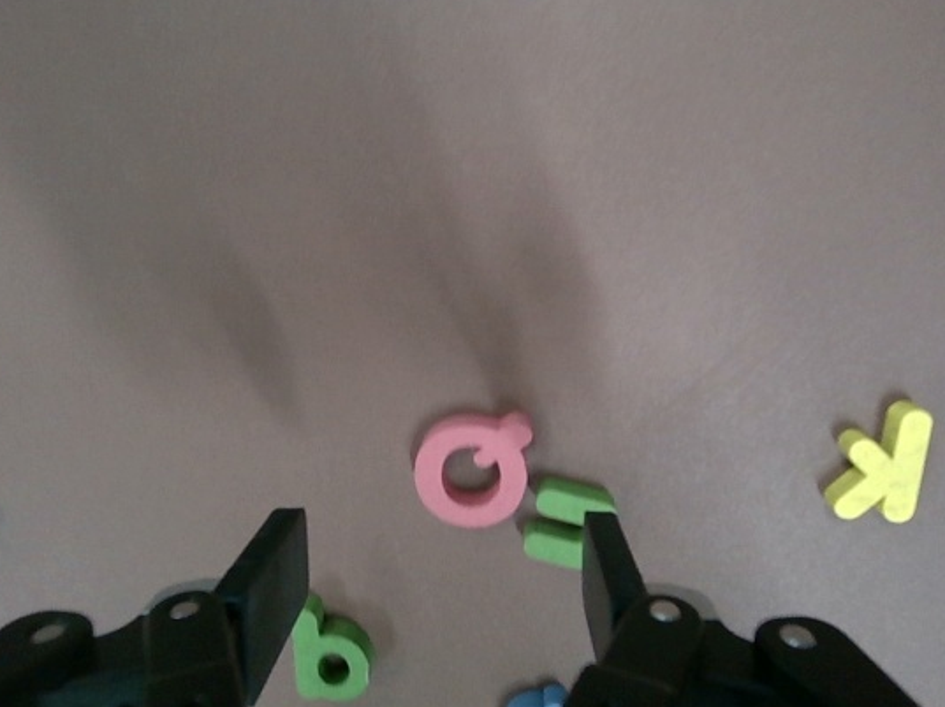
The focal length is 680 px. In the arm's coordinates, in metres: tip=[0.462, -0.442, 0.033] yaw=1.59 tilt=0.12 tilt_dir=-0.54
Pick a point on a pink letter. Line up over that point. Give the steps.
Pink letter: pixel (498, 440)
Spot straight below the gripper: (458, 498)
Error right in the picture ~ 0.012 m
Error up in the picture ~ 0.019 m
Picture right, in the arm's axes = (cos(yaw), sin(yaw)) = (cos(1.59), sin(1.59)) = (-0.019, 1.000)
Picture up, in the arm's axes = (-sin(yaw), cos(yaw)) = (-1.000, -0.019)
Move = error right * picture right + error up * picture up = 0.012 * (-0.019, 1.000) + 0.019 * (-1.000, -0.019) = (-0.019, 0.012) m
Goal = tip + move = (0.462, -0.442) + (-0.019, 0.012) = (0.443, -0.430) m
Length of the move = sqrt((-0.019)**2 + 0.012**2) = 0.022 m
Lined up before the move (within 0.02 m)? 0.022 >= 0.02, so no
